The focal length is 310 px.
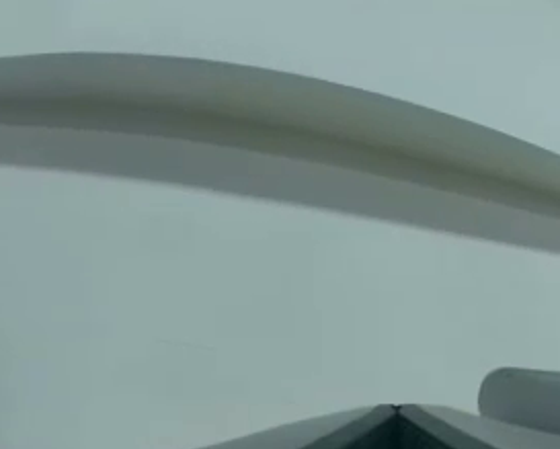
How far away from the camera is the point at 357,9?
0.53m

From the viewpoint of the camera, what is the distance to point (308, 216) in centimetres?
56.6

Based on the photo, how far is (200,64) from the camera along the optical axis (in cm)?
49.2

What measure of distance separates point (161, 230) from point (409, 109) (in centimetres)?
47.5

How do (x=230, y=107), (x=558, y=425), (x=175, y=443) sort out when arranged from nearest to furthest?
(x=558, y=425) → (x=175, y=443) → (x=230, y=107)

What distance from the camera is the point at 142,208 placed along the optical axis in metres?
0.58

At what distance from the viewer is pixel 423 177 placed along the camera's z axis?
1.928 ft

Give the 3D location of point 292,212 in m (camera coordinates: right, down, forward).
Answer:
(0.021, -0.022, 0.568)

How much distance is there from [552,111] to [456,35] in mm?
265

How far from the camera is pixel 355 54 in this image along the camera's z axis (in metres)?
0.49

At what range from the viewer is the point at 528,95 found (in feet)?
1.55

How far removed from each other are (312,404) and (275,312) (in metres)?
0.17

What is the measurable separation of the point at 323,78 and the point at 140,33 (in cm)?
32.8

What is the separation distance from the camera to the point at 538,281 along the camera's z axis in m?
0.51

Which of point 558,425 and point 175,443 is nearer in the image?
point 558,425

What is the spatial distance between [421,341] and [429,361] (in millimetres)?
42

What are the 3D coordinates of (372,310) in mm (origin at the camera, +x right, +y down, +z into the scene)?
(156, 152, 511)

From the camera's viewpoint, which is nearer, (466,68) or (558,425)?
(558,425)

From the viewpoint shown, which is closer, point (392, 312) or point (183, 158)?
point (392, 312)

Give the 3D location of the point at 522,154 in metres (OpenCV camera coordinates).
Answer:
(0.461, -0.149, 0.475)

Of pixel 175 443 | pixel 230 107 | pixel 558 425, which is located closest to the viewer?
pixel 558 425

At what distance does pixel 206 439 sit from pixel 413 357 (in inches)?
14.94

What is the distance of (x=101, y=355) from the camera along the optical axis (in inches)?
19.83
